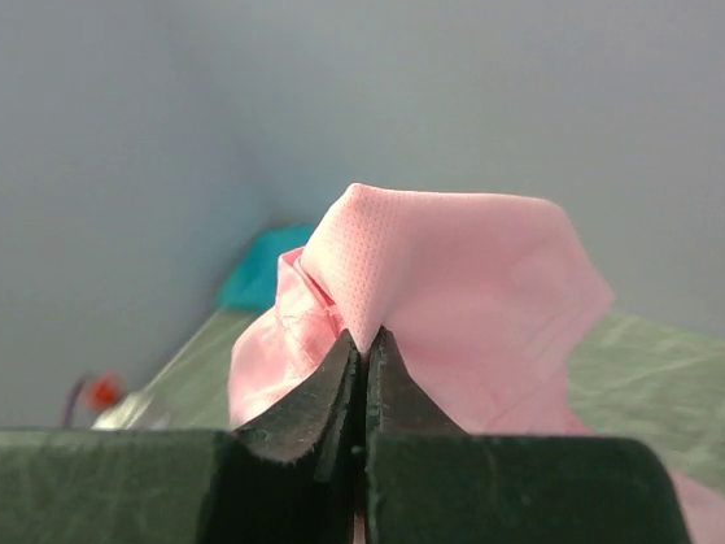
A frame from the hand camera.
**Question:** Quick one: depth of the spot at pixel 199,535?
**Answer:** Its depth is about 1.2in.

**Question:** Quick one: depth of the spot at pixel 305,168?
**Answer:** Its depth is about 34.1in.

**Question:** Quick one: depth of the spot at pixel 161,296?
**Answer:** Its depth is about 35.1in.

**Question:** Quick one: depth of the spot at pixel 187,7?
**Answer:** Its depth is about 29.7in.

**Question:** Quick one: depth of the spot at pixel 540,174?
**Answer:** Its depth is about 23.0in.

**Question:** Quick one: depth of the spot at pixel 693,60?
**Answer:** Its depth is about 16.1in.

